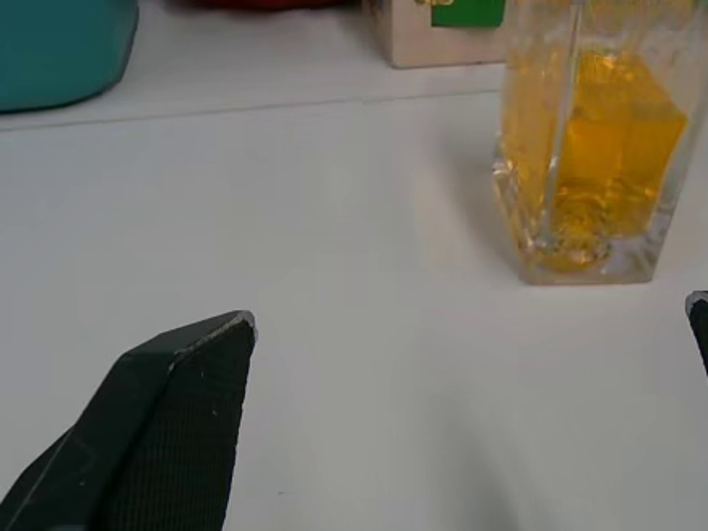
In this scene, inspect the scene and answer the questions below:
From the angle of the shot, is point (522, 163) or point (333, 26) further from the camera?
point (333, 26)

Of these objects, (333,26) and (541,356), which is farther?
(333,26)

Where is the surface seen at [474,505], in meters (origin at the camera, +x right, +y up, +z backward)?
(0.032, -0.064, -0.169)

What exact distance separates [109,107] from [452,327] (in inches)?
10.18

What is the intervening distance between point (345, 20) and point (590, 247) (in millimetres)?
332

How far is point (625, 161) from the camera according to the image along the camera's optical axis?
0.210 meters

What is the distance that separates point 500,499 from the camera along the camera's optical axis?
0.559ft

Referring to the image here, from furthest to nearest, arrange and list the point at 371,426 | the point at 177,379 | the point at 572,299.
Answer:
the point at 572,299, the point at 371,426, the point at 177,379

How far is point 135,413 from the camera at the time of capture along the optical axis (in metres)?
0.068

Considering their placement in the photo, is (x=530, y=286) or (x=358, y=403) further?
(x=530, y=286)

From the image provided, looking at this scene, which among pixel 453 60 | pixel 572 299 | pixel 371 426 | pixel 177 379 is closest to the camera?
pixel 177 379

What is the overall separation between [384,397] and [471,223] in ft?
0.352

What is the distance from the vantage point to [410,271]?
25.3 centimetres

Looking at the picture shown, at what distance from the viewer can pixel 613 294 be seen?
240mm

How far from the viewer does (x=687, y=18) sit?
0.600 ft

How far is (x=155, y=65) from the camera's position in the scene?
0.438 m

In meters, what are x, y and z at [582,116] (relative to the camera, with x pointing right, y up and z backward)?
(0.074, 0.049, -0.203)

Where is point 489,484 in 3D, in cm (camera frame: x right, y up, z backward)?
(3.7, -6.1, -17.4)

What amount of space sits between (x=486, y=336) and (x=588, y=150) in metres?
0.073

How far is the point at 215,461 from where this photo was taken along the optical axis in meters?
0.085

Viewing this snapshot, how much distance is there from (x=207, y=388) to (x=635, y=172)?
0.180 metres

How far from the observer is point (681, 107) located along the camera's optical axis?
0.199m
